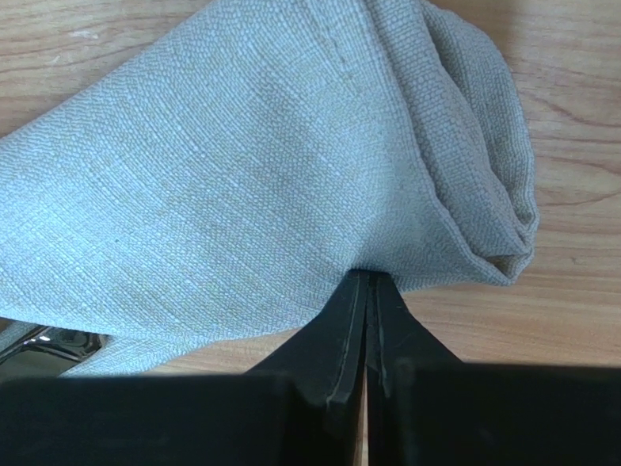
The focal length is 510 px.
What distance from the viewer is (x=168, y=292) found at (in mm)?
162

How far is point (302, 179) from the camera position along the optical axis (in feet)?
0.446

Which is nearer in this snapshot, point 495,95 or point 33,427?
point 33,427

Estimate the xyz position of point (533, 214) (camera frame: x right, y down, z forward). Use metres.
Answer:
(0.057, -0.005, 0.125)

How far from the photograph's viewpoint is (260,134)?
0.435 feet

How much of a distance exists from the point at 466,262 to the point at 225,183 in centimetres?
6.7

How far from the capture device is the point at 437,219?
0.124 m

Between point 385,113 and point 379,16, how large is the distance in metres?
0.022

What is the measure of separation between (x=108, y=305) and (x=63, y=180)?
4.1cm

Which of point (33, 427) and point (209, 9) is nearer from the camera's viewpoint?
point (33, 427)

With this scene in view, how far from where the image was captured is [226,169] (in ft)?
0.457

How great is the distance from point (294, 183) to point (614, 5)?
0.086 meters

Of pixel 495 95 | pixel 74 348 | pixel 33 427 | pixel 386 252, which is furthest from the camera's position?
pixel 74 348

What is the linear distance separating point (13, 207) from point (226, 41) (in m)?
0.084

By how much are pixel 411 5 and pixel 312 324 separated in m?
0.071

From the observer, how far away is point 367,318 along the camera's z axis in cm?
10.7

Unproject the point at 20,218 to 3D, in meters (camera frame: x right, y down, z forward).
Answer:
(-0.085, -0.004, 0.159)

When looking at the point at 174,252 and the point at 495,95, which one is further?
the point at 174,252

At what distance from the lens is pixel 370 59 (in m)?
0.114

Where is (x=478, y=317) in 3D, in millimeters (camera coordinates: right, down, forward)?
(52, 26, 154)

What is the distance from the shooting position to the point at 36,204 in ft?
0.513

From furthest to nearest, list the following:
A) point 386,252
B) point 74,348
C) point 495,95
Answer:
point 74,348
point 386,252
point 495,95

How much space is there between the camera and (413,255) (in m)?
0.132
